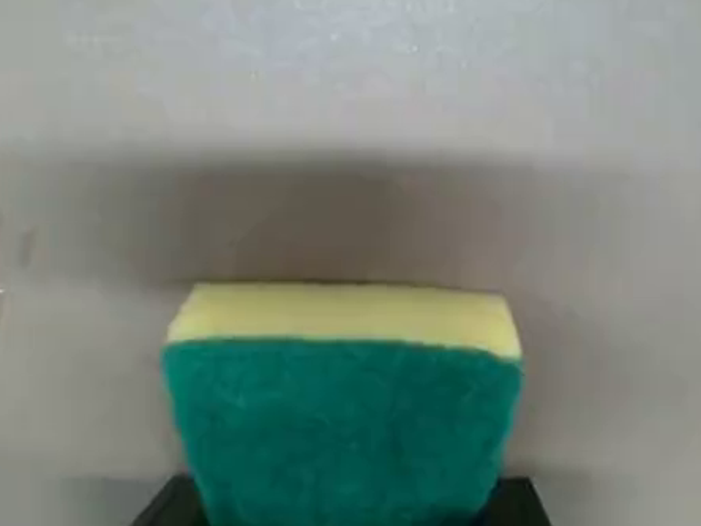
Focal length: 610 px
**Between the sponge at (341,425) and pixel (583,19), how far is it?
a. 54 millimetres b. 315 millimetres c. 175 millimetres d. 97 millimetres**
d. 97 millimetres

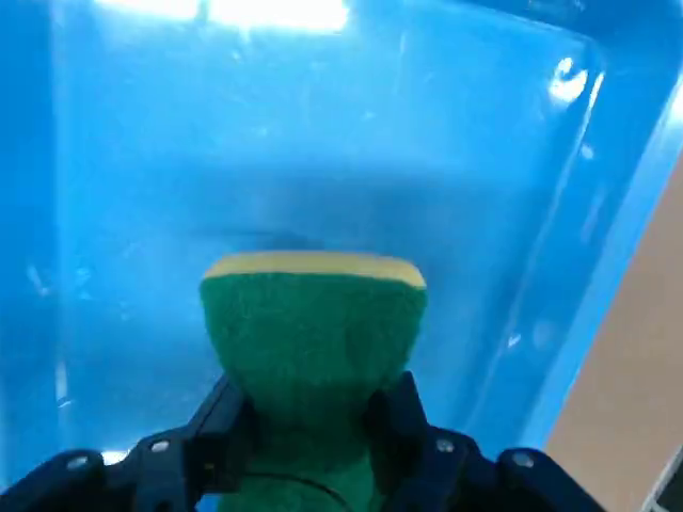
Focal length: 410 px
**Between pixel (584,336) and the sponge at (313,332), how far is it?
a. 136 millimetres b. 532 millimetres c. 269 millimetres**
a. 136 millimetres

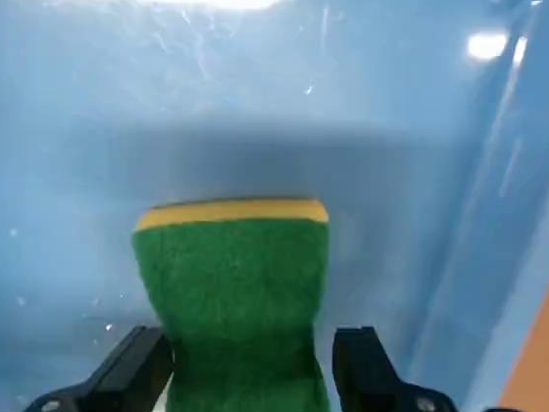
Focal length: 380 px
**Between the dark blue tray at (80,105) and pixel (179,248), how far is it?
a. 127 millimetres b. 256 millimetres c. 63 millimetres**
c. 63 millimetres

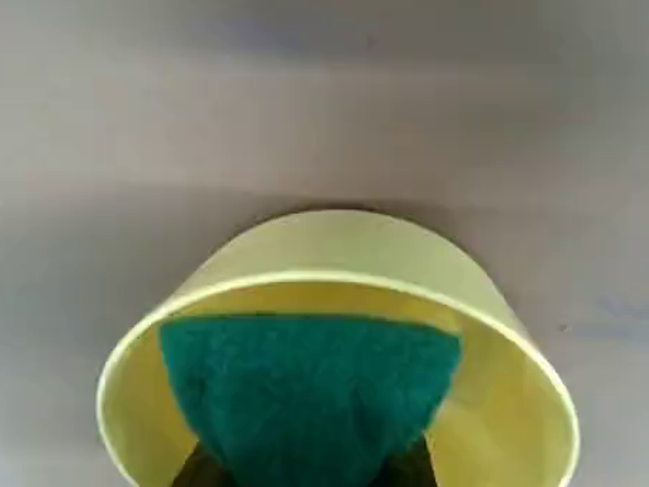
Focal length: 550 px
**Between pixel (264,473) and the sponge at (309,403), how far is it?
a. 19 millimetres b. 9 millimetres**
a. 19 millimetres

